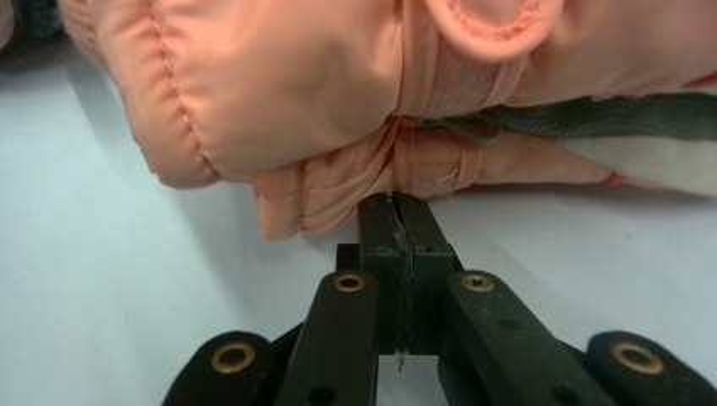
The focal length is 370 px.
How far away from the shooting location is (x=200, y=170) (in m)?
0.09

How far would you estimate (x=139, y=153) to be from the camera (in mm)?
155

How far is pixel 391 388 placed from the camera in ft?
0.30

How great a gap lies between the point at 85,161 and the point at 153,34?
0.378 ft

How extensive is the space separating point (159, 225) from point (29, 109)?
0.380 ft

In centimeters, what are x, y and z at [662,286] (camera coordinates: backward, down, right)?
(-9.7, 2.2, 8.1)

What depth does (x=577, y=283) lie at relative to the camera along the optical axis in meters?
0.10

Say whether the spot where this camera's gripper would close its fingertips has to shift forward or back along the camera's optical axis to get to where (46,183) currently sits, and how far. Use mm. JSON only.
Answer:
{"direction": "forward", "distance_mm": 44}

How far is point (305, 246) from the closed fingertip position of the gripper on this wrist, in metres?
0.03

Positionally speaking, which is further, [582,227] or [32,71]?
[32,71]

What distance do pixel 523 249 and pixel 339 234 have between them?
5.5cm

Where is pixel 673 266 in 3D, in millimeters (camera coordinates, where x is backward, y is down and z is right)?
(-98, 17, 85)

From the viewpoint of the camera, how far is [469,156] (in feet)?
0.35

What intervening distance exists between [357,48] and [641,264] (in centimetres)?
9.5

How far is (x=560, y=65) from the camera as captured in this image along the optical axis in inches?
3.08

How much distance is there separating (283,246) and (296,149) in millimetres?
48

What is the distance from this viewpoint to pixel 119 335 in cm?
11.8

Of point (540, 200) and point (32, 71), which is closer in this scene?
point (540, 200)

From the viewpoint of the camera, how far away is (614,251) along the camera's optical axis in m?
0.10

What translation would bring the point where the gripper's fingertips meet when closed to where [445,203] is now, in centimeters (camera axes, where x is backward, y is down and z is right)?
(-0.7, -0.6, 2.0)

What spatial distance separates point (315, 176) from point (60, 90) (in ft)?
0.56

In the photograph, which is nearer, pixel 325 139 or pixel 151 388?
pixel 325 139

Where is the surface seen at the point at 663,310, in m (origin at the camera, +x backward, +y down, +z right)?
(-0.094, 0.028, 0.079)

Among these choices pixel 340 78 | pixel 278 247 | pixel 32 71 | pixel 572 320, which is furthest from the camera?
pixel 32 71

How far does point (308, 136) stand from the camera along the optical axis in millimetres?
83

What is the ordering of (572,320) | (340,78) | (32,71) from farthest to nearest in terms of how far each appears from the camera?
(32,71) → (572,320) → (340,78)

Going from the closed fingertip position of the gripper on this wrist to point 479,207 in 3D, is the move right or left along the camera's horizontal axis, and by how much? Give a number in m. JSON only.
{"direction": "right", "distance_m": 0.030}
